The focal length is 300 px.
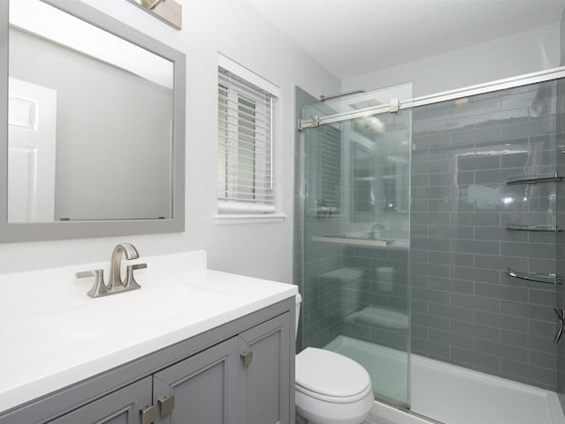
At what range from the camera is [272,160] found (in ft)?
6.84

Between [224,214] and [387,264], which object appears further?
[387,264]

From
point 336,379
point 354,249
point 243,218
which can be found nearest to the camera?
point 336,379

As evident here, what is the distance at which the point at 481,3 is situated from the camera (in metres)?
1.85

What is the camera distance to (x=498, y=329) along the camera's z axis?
7.28 feet

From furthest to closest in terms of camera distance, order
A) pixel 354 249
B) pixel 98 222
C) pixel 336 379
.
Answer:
1. pixel 354 249
2. pixel 336 379
3. pixel 98 222

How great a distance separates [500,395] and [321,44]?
2.83 meters

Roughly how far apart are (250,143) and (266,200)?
40 centimetres

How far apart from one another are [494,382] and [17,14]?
328cm

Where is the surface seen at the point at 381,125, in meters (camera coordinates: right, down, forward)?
(0.66, -0.58, 1.98)

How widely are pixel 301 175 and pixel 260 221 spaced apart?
0.60m

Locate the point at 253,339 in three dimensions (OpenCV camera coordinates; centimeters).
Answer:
(-10, 43, 100)

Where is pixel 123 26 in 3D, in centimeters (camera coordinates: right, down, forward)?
(-65, -76, 120)

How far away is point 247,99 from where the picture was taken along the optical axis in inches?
75.5

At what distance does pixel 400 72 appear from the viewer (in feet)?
8.80

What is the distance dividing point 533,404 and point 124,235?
104 inches

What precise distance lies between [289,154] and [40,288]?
165cm

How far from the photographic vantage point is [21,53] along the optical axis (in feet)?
3.14

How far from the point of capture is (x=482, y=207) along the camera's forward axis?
229 cm

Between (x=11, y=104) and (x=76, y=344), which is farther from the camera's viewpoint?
(x=11, y=104)

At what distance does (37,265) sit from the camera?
38.5 inches

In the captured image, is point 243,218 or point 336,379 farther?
point 243,218

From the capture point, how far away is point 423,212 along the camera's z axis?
8.25 feet
